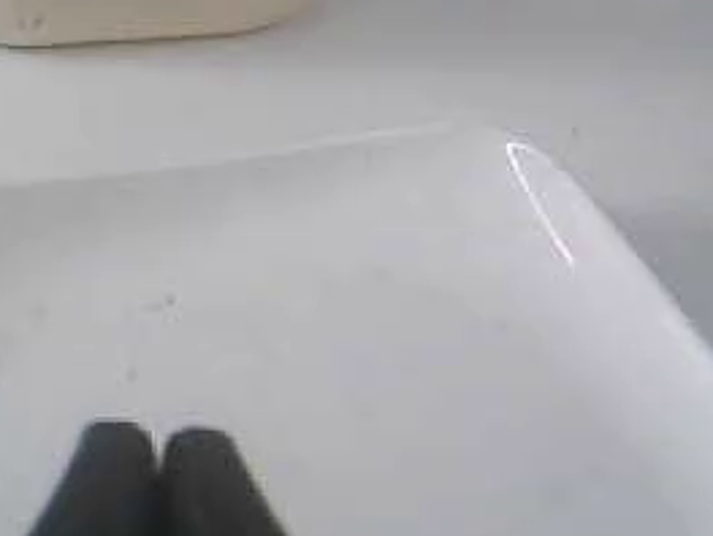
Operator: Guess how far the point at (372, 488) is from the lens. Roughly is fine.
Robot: about 338 millimetres
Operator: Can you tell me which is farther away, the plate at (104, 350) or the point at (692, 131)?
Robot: the point at (692, 131)
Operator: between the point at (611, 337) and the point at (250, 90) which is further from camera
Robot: the point at (250, 90)
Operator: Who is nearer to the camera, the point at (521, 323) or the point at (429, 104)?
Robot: the point at (521, 323)
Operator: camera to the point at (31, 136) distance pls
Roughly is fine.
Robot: about 441 millimetres
